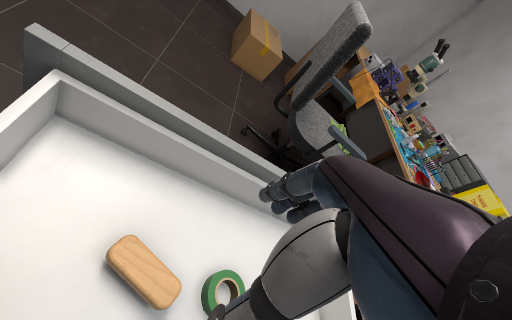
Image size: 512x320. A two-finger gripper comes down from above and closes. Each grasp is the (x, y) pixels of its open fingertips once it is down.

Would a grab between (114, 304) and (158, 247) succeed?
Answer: Yes

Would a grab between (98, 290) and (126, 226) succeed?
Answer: Yes

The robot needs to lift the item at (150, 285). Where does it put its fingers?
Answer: [[118, 296], [158, 255]]

